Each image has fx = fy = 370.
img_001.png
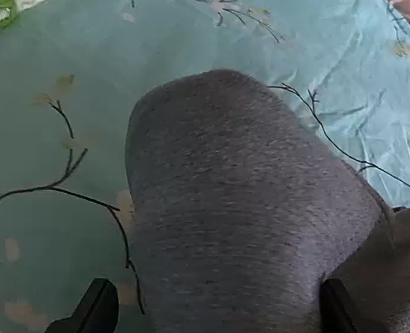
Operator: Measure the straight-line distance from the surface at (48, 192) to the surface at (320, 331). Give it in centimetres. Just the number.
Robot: 14.1
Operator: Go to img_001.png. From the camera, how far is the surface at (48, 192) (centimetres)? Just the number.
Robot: 17.3
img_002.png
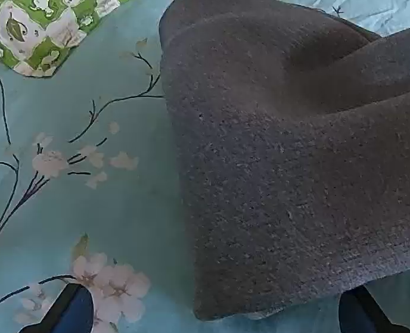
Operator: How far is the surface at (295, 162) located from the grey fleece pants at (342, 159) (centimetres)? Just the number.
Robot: 1.8
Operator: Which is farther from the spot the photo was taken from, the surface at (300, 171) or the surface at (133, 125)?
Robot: surface at (133, 125)
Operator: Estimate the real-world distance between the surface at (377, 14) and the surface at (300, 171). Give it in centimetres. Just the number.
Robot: 28.5
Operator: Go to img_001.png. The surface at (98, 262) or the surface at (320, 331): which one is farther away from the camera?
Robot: surface at (98, 262)
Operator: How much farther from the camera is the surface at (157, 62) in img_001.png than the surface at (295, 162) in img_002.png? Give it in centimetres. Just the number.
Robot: 12.6
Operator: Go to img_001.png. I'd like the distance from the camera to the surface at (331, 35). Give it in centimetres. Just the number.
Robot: 38.8
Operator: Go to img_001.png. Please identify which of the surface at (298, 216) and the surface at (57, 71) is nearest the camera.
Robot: surface at (298, 216)
